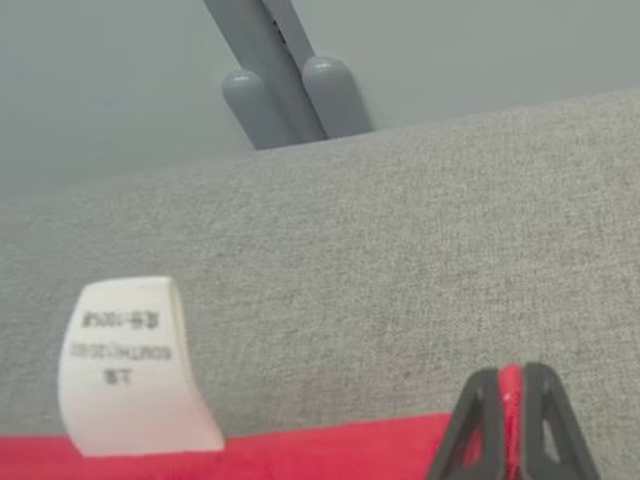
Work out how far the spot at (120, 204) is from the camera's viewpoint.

23.9 centimeters

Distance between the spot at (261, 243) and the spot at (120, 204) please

7.0 centimeters

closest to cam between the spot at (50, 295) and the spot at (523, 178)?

The spot at (523, 178)

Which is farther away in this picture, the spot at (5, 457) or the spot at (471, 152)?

The spot at (471, 152)

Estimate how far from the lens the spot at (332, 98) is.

54.0 centimeters

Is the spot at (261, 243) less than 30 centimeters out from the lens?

Yes

